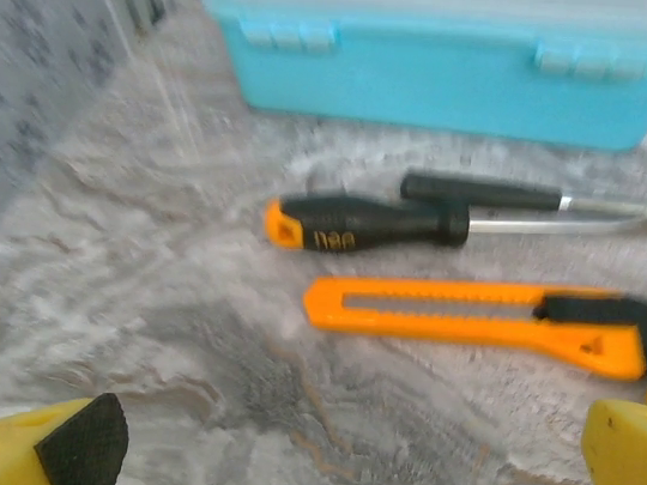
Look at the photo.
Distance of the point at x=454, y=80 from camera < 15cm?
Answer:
nope
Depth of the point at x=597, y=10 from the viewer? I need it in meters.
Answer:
About 0.207m from the camera.
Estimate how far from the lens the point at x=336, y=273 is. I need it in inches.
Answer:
Depth: 9.0in.
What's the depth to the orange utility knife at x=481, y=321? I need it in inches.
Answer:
Looks like 7.6in.
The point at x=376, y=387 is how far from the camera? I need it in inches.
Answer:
It's 7.6in away.
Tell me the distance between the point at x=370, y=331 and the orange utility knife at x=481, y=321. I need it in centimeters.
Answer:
Somewhere around 4.6cm.
